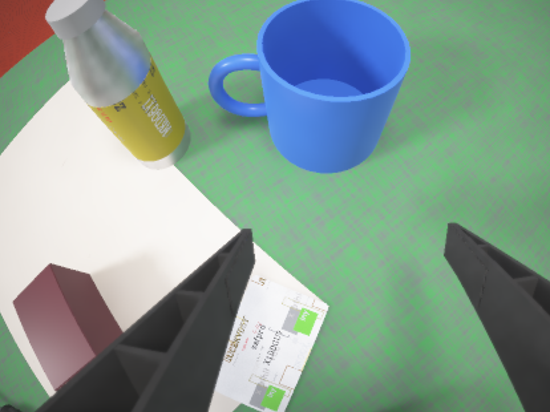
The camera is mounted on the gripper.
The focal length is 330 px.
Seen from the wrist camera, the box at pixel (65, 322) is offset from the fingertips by 165 mm left.
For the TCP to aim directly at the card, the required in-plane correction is 47 mm left and 92 mm down.
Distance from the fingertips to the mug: 167 mm.
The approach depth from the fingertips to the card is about 29 mm.
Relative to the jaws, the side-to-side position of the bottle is 119 mm left.
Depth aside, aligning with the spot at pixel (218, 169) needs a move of 91 mm left and 5 mm up.
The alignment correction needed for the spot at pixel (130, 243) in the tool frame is 154 mm left and 40 mm down.
